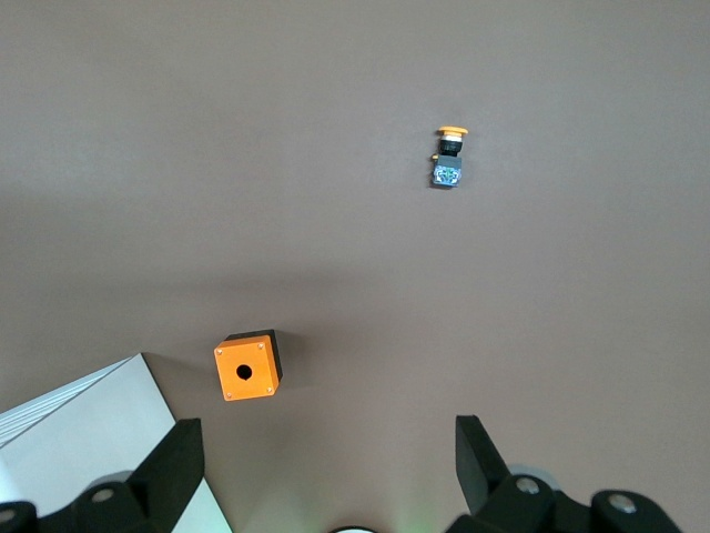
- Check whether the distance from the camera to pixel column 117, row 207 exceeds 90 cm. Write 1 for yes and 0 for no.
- 0
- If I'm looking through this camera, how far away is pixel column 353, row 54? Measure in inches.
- Roughly 22.7 in.
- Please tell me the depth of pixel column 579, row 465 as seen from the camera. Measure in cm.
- Roughly 66.6 cm.
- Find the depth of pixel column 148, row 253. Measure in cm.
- Roughly 63.4 cm.
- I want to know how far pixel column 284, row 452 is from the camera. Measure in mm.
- Roughly 680 mm.
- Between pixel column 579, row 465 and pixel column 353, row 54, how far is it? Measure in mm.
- Roughly 699 mm.
